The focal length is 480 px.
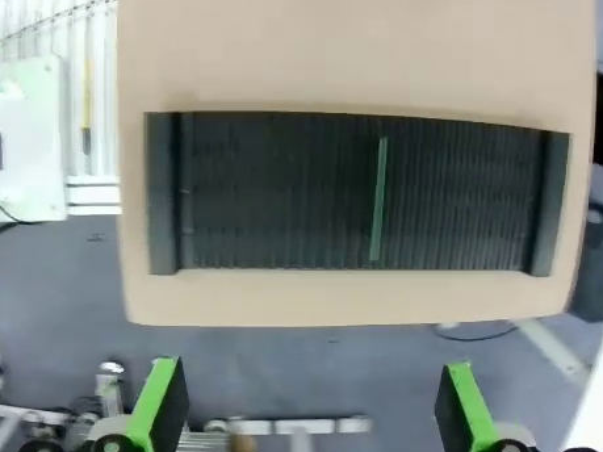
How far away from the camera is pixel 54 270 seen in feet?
4.754

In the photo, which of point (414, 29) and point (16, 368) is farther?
point (16, 368)

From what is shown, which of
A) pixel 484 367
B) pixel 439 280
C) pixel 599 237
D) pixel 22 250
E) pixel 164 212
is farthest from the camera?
pixel 484 367

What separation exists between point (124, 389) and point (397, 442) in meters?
1.079

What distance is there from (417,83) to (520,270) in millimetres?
267

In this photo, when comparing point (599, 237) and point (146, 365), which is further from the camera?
point (146, 365)

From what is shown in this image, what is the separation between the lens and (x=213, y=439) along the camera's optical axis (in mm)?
1511

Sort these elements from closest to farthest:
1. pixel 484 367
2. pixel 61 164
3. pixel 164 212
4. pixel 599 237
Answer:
pixel 164 212 → pixel 61 164 → pixel 599 237 → pixel 484 367

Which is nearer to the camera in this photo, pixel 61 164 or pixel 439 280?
pixel 439 280

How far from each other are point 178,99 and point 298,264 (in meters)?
0.234

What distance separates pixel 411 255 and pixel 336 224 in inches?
3.85

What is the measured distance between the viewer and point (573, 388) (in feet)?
5.648

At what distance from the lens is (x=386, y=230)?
1.743ft

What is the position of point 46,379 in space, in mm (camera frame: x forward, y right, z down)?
(1546, -976, 578)

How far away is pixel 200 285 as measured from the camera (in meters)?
0.558

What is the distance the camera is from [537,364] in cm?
167.4

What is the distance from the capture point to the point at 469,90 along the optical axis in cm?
51.8

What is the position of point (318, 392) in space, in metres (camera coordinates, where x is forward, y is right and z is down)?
(1.625, 0.061, 0.600)

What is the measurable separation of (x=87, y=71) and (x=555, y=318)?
1727mm

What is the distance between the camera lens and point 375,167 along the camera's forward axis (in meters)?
0.513

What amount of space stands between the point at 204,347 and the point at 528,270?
1.234 meters

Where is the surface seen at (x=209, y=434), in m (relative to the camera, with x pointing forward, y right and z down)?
(1.537, -0.329, 0.738)

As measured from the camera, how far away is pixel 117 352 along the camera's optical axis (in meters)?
1.533
